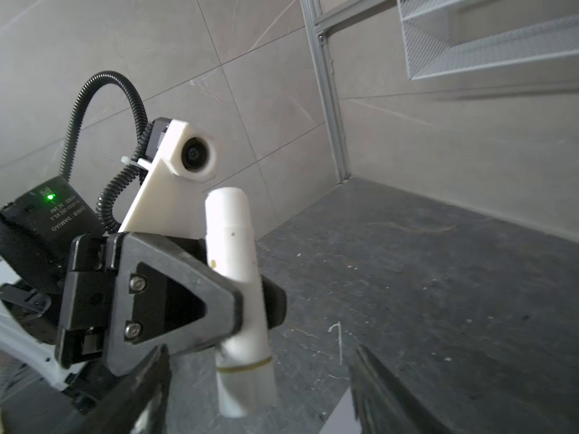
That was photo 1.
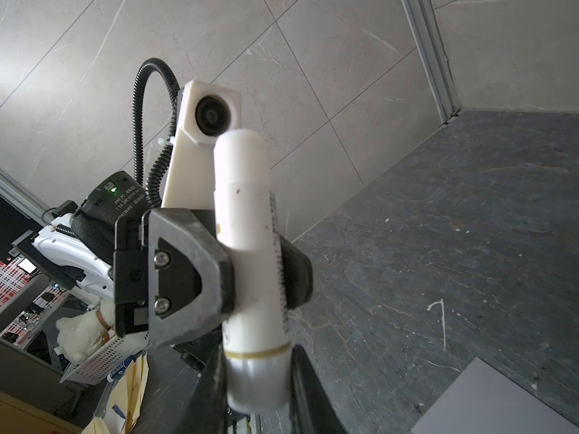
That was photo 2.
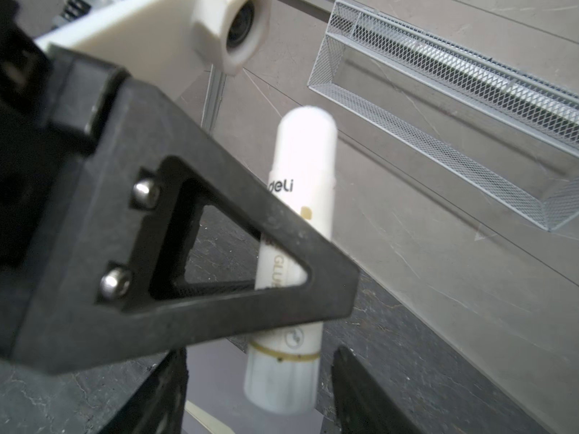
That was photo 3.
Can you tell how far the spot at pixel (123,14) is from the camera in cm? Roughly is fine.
About 7 cm.
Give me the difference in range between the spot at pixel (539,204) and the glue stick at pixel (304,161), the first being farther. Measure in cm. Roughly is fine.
About 35 cm.
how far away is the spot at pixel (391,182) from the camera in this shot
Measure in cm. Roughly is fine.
About 57 cm.
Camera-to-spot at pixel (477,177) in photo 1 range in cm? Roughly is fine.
About 55 cm.
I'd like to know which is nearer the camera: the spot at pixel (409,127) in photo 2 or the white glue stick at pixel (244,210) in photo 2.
The white glue stick at pixel (244,210) in photo 2.
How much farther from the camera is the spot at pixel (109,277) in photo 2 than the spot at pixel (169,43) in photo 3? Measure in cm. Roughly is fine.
20 cm.
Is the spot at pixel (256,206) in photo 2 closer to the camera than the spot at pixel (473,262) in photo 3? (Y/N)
Y.
